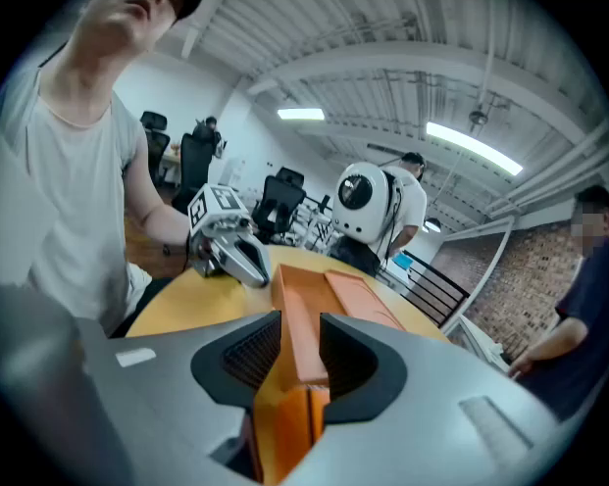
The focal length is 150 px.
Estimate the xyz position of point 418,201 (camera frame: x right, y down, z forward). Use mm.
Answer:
(587, -217, 641)

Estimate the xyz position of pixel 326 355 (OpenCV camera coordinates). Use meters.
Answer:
(0.015, 0.079, 0.088)

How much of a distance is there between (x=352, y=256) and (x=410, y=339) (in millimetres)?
717

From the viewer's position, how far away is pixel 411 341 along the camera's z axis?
53mm

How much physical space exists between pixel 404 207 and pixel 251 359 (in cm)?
84.7

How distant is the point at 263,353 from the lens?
0.077 metres

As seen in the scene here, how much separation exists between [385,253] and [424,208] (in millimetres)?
318

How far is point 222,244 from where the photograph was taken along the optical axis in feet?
0.606

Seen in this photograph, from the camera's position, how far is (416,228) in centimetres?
66.8

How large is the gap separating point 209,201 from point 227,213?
2.9cm

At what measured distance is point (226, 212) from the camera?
0.635 feet

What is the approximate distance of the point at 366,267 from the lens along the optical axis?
2.382 feet

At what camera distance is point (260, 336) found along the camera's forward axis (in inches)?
2.86

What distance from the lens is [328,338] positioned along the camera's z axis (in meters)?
0.086
